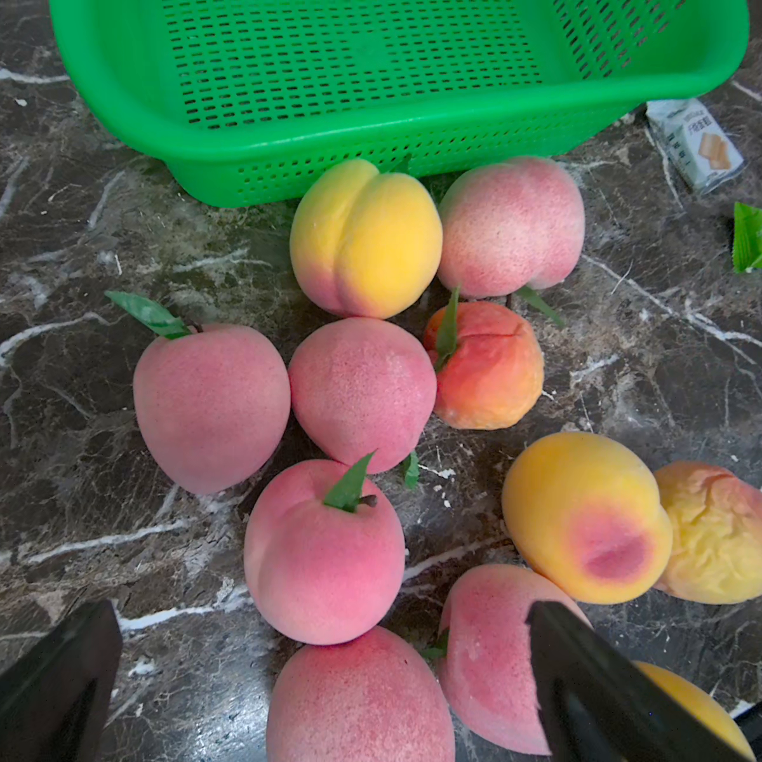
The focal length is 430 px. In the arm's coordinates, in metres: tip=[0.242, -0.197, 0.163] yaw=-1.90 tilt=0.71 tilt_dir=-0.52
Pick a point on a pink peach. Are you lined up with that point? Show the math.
Pink peach: at (356, 700)
Where the gripper would land if lowered vertically: (288, 557)
Offset right in the image: about 0.029 m
Offset up in the image: about -0.053 m
Image right, in the arm's axes = (cos(yaw), sin(yaw)) = (cos(-1.90), sin(-1.90)) = (-0.323, -0.946)
Image up, in the arm's axes = (-sin(yaw), cos(yaw)) = (0.946, -0.323)
Move = offset right * image right + offset up * image up = 0.029 * (-0.323, -0.946) + (-0.053) * (0.946, -0.323) = (-0.060, -0.010) m
New position = tip + move = (0.242, -0.197) + (-0.060, -0.010) = (0.182, -0.207) m
Distance to move = sqrt((-0.060)^2 + (-0.010)^2) = 0.061 m
Lined up (within 0.02 m)? 0.061 >= 0.02, so no
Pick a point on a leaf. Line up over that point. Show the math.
Leaf: at (145, 310)
Where the gripper would land if lowered vertically: (288, 557)
Offset right in the image: about -0.066 m
Offset up in the image: about 0.101 m
Image right, in the arm's axes = (cos(yaw), sin(yaw)) = (cos(-1.90), sin(-1.90)) = (-0.323, -0.946)
Image up, in the arm's axes = (-sin(yaw), cos(yaw)) = (0.946, -0.323)
Move = offset right * image right + offset up * image up = -0.066 * (-0.323, -0.946) + 0.101 * (0.946, -0.323) = (0.117, 0.030) m
New position = tip + move = (0.242, -0.197) + (0.117, 0.030) = (0.359, -0.167) m
Distance to move = sqrt(0.117^2 + 0.030^2) = 0.121 m
Lined up already (within 0.02 m)? 0.121 >= 0.02, so no
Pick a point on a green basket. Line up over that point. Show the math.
Green basket: at (255, 91)
Where the gripper would land if lowered vertically: (288, 557)
Offset right in the image: about -0.020 m
Offset up in the image: about 0.273 m
Image right, in the arm's axes = (cos(yaw), sin(yaw)) = (cos(-1.90), sin(-1.90)) = (-0.323, -0.946)
Image up, in the arm's axes = (-sin(yaw), cos(yaw)) = (0.946, -0.323)
Move = offset right * image right + offset up * image up = -0.020 * (-0.323, -0.946) + 0.273 * (0.946, -0.323) = (0.265, -0.069) m
New position = tip + move = (0.242, -0.197) + (0.265, -0.069) = (0.507, -0.266) m
Distance to move = sqrt(0.265^2 + (-0.069)^2) = 0.274 m
Lined up already (within 0.02 m)? 0.274 >= 0.02, so no
